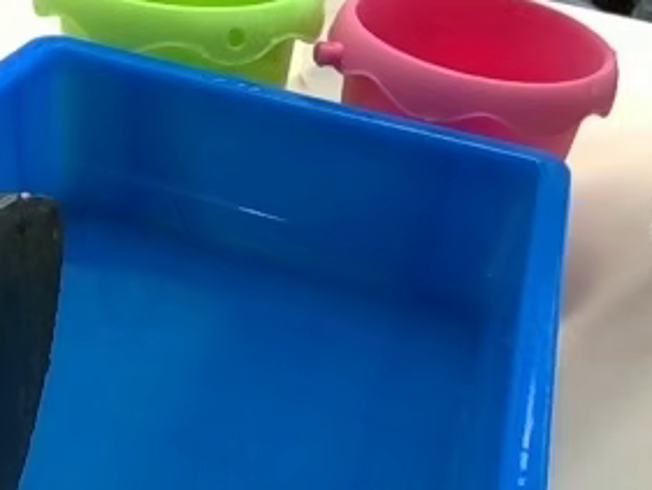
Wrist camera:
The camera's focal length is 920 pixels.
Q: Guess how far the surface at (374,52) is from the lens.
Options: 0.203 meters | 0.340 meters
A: 0.340 meters
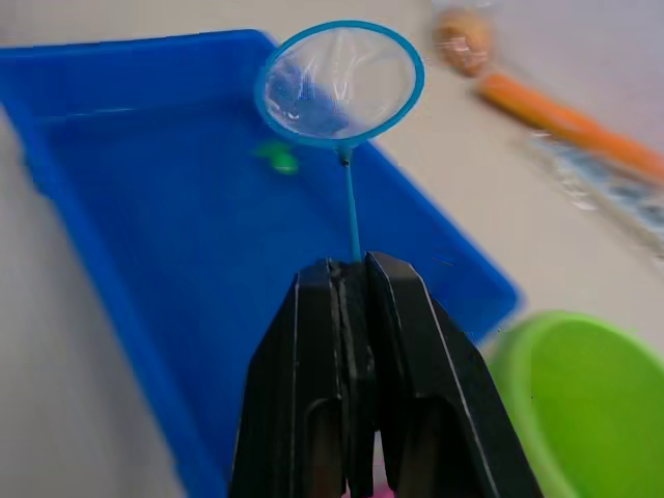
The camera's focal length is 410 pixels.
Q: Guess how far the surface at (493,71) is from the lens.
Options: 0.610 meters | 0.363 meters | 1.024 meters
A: 0.610 meters
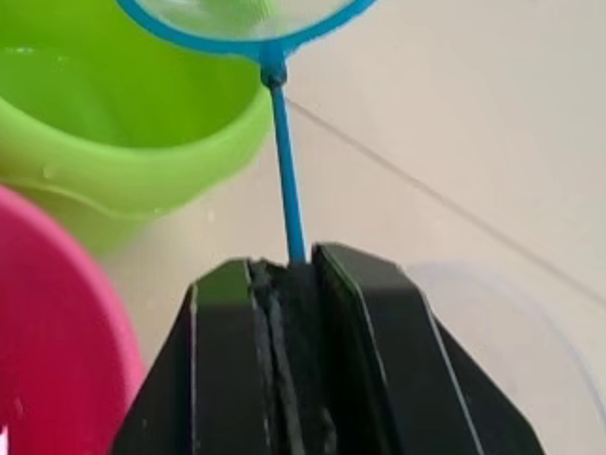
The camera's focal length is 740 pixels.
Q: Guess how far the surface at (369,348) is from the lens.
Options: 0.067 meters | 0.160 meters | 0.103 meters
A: 0.067 meters
